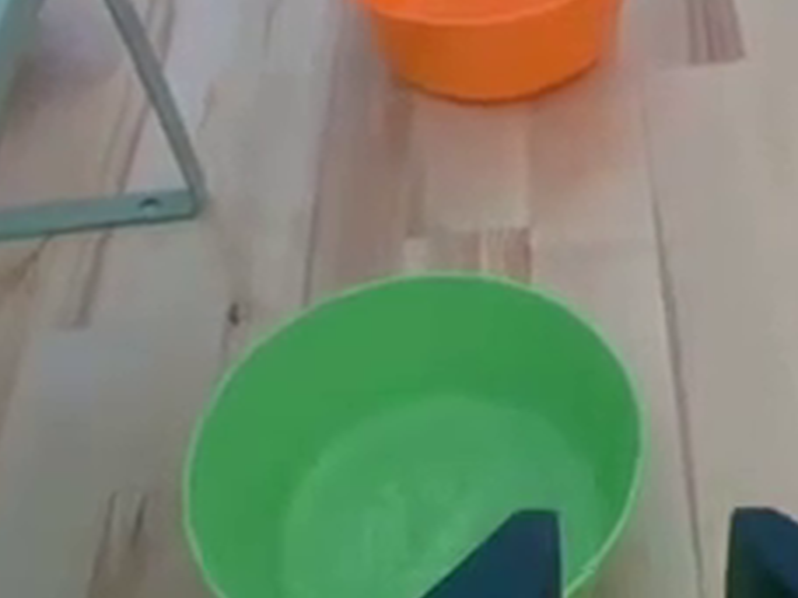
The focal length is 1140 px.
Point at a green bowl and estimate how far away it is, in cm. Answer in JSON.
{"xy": [411, 459], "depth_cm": 34.1}
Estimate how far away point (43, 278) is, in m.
0.412
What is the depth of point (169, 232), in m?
0.419
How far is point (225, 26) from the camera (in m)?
0.498
